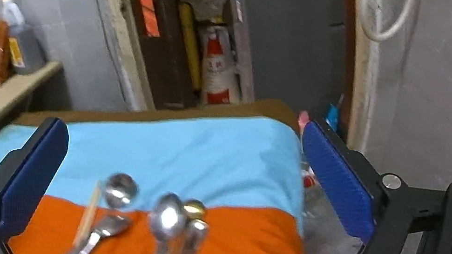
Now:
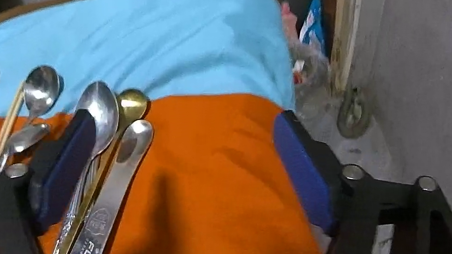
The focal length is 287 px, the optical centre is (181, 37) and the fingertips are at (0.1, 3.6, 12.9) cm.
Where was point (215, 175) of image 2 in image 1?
out of view
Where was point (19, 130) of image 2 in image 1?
[100, 218]
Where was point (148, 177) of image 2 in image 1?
out of view
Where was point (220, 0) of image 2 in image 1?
[258, 140]
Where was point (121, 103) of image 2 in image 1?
[186, 209]
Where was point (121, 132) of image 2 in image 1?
[187, 228]
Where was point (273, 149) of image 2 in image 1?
[287, 243]
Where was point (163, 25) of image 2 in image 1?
[215, 155]
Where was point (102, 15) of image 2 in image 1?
[167, 139]
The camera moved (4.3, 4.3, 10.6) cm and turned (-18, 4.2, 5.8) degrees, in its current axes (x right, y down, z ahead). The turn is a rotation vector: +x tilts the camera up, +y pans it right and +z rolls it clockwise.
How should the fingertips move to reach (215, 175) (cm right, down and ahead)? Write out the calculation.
In image 1: out of view, so can't triangulate
Depth by eye ≈ 15.2 cm
Right of the camera ≈ 2.0 cm
Down from the camera ≈ 8.0 cm
From the fingertips = (right, down, depth) − fingertips = (2.0, 8.0, 15.2) − (0.1, 3.6, 12.9) = (1.9, 4.4, 2.3) cm
Would closing now pinch that exact spot? no
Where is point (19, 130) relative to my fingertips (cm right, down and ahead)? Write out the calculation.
In image 1: (100, 218)
Lens distortion: too large to triangulate
Depth by eye ≈ 21.1 cm
Right of the camera ≈ -14.1 cm
Down from the camera ≈ 8.1 cm
From the fingertips = (right, down, depth) − fingertips = (-14.1, 8.1, 21.1) − (0.1, 3.6, 12.9) = (-14.2, 4.5, 8.2) cm
Would closing now pinch that exact spot? no
